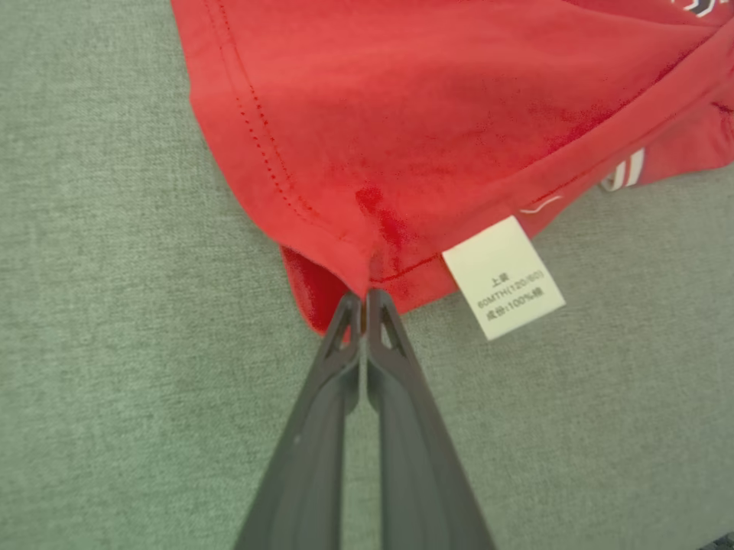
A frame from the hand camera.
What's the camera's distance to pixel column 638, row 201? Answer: Roughly 16 cm
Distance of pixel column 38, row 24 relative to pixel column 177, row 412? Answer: Roughly 16 cm
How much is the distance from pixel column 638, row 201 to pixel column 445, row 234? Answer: Roughly 10 cm
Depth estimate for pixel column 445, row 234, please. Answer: Roughly 13 cm
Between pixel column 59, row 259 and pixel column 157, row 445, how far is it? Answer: Roughly 7 cm
